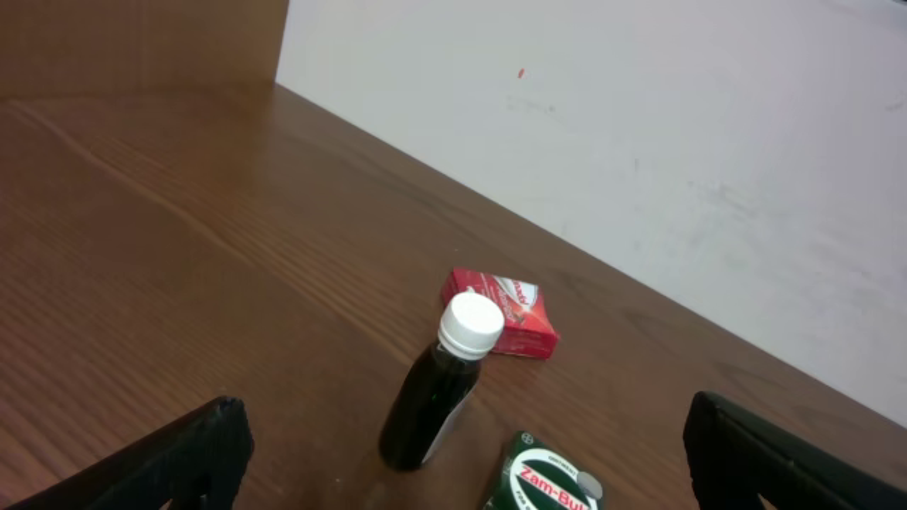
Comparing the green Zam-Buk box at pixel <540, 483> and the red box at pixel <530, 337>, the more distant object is the red box.
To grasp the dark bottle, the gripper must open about 3.2 cm.
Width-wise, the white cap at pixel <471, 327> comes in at 2.9 cm.
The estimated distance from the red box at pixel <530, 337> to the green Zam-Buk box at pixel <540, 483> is 13.1 cm.
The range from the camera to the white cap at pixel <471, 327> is 21.7 cm.
